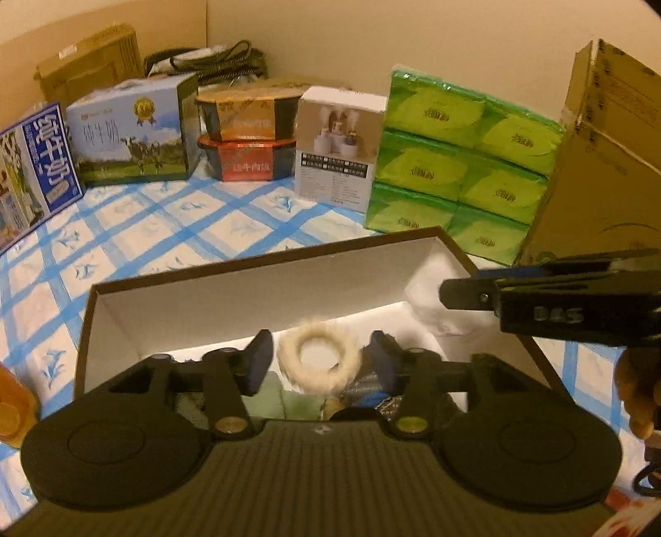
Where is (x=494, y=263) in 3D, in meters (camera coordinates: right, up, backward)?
(0.283, -0.003, -0.447)

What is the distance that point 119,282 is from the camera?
0.721 ft

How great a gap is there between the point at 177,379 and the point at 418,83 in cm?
40.9

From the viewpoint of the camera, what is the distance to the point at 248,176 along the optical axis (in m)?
0.566

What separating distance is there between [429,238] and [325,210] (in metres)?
0.244

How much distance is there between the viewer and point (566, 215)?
34.4 cm

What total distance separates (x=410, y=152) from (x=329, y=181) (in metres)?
0.152

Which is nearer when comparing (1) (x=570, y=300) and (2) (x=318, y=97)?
(1) (x=570, y=300)

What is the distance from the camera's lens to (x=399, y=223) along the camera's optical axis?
1.528ft

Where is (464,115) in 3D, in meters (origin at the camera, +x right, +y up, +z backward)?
(0.191, 0.195, -0.346)

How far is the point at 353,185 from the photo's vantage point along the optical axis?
49.2 centimetres

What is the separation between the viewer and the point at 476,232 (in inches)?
17.15

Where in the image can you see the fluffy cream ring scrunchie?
(316, 358)

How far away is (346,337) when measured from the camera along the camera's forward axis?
1.014 feet

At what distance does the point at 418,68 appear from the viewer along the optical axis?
820 mm

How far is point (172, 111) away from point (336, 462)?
1.948ft

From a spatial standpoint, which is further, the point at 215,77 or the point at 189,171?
the point at 215,77
